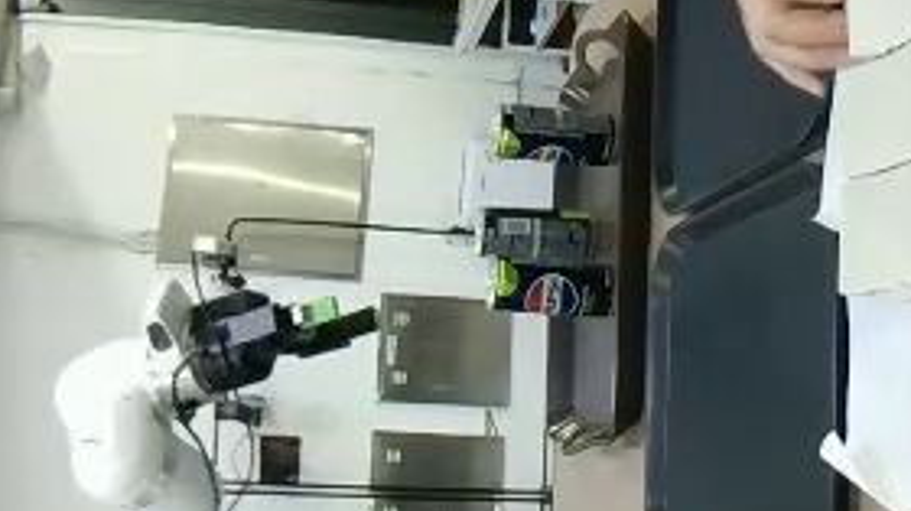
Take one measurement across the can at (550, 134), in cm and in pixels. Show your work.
Physical span ≈ 10.7 cm
Opposite edges: (500, 130), (613, 140)
Apparent span = √((613 - 500)² + (140 - 130)²) = 113 px
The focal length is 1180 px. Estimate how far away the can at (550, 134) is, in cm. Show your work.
Depth = focal length × physical span / apparent span = 1180 × 10.7 / 113 = 111.7 cm
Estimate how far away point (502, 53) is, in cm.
413.0
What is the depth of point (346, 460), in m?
3.630
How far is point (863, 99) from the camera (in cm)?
52.1
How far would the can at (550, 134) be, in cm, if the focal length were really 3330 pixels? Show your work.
Depth = focal length × physical span / apparent span = 3330 × 10.7 / 113 = 315.3 cm
